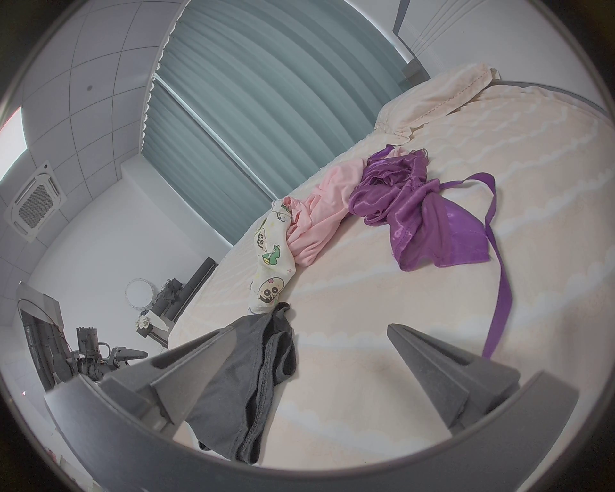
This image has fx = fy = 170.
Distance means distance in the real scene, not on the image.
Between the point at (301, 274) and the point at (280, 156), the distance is 1.6 m.
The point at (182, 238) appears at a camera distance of 2.4 m.
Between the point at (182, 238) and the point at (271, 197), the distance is 1.8 m.
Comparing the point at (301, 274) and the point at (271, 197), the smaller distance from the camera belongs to the point at (301, 274).
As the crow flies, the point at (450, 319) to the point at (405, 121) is 0.5 m.
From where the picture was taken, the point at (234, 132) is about 1.4 m away.
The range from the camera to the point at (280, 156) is 1.5 m.
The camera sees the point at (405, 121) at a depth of 0.4 m.
